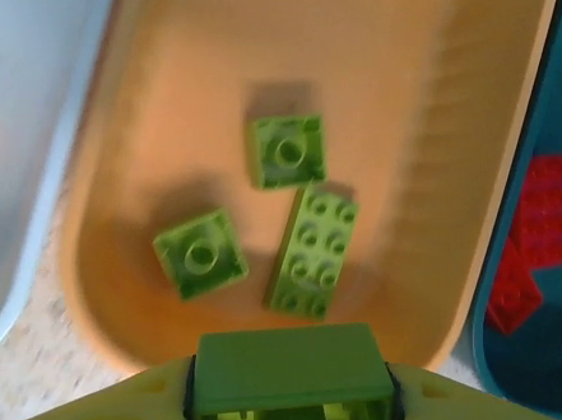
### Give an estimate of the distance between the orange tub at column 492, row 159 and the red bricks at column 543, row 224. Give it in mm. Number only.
88

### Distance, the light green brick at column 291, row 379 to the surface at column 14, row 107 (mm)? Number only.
179

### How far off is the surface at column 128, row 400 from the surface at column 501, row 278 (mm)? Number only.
243

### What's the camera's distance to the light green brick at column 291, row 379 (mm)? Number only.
82

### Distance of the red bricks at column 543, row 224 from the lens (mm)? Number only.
274

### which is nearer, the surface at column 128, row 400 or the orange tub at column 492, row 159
surface at column 128, row 400

